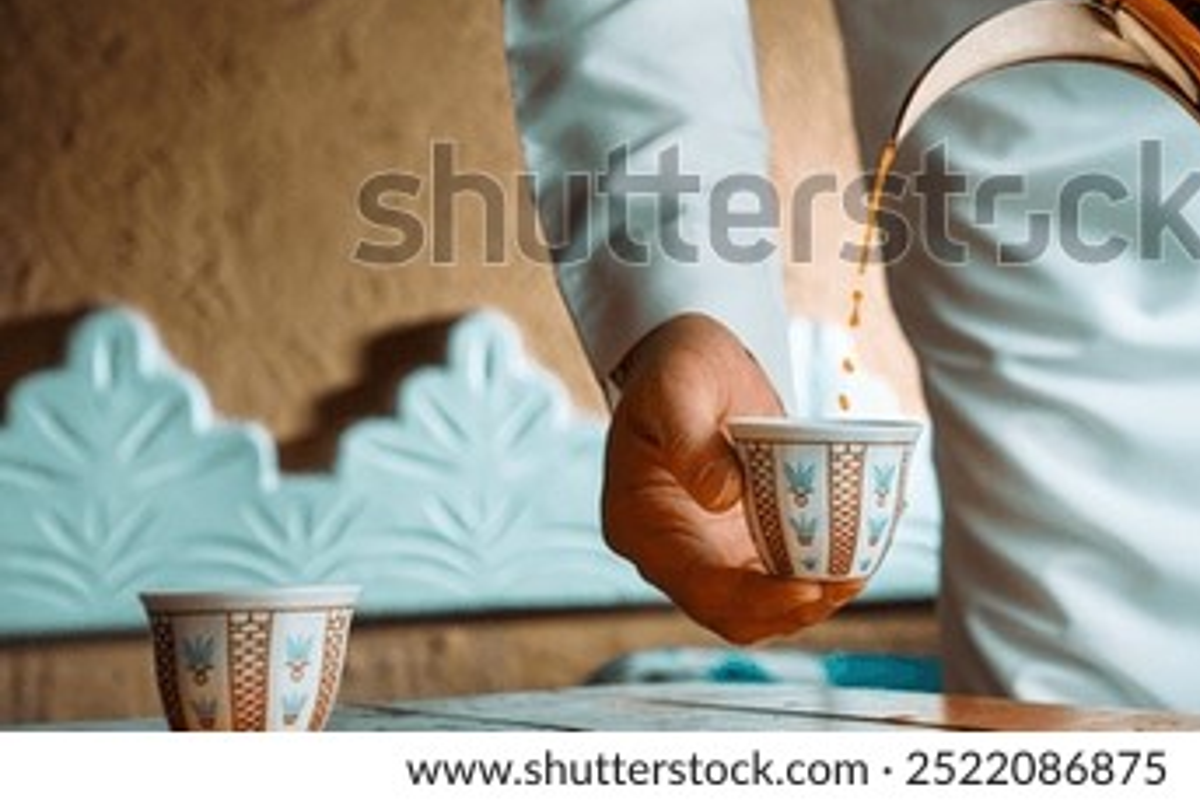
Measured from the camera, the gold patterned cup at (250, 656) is 1187 mm away.
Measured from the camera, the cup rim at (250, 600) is 1182 mm away.
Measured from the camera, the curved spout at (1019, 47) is 1155 mm away.
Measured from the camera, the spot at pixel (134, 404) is 1767 mm away.
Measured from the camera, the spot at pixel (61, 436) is 1757 mm away.
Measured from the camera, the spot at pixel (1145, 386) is 1480 mm away.
